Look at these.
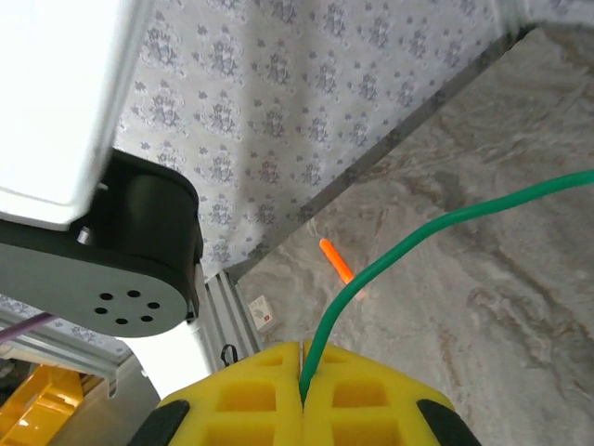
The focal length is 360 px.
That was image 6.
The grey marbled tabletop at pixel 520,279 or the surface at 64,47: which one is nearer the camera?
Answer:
The surface at 64,47.
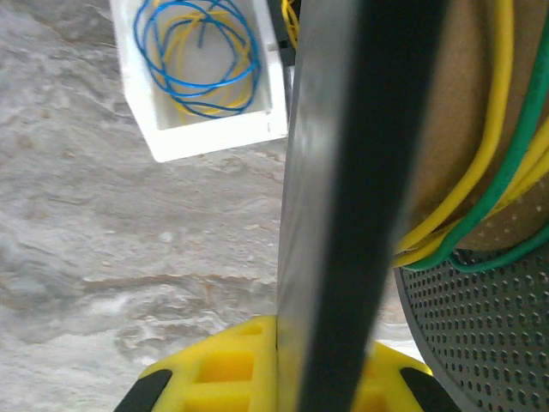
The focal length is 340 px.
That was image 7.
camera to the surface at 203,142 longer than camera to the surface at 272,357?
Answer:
Yes.
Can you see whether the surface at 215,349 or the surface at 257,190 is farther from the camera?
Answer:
The surface at 257,190.
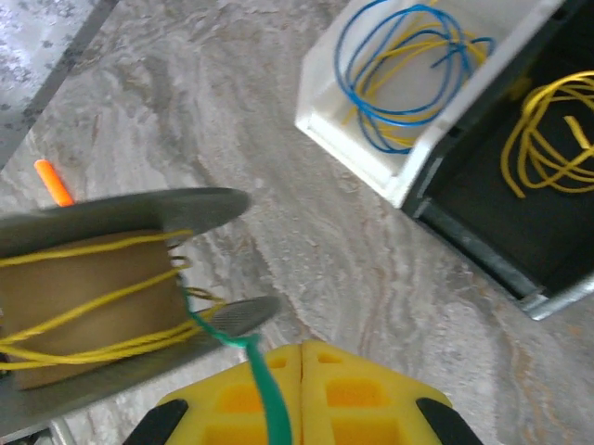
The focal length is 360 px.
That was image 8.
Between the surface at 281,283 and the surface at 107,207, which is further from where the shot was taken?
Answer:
The surface at 281,283.
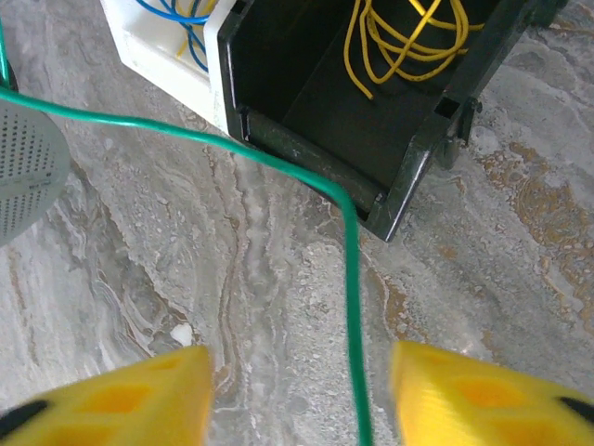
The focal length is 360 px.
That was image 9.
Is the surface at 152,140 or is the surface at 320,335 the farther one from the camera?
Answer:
The surface at 152,140.
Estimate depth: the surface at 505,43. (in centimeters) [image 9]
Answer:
About 13.2 centimeters.
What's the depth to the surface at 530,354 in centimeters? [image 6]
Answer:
About 36.4 centimeters.
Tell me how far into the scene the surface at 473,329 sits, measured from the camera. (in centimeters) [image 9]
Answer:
About 19.2 centimeters.
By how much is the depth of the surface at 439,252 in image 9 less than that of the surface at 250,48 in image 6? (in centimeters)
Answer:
33.3 centimeters.
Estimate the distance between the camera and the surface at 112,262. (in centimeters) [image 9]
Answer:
About 29.8 centimeters.
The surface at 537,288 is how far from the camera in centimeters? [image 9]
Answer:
About 18.3 centimeters.
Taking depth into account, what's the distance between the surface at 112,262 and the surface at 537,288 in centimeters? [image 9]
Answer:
About 29.8 centimeters.
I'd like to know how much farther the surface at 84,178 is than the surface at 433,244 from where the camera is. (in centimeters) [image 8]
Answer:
About 17.2 centimeters.
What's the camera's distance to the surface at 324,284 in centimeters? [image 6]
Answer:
About 56.2 centimeters.
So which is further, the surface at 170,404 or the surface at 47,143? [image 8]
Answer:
The surface at 47,143.
